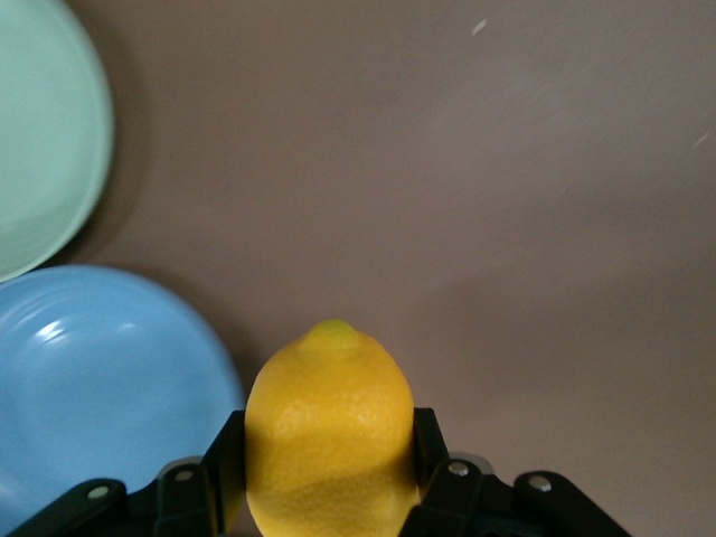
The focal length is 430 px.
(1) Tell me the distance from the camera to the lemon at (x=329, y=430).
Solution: Estimated at 135 mm.
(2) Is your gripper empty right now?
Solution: No, there is a lemon between my gripper's fingers.
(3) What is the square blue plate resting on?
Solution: The blue plate is round, not square, and it rests on a plain brownish surface.
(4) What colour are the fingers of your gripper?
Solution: Black
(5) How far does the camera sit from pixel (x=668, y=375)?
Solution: Pixel (x=668, y=375) sits about 286 mm away.
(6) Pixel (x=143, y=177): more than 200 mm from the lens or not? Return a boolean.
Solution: true
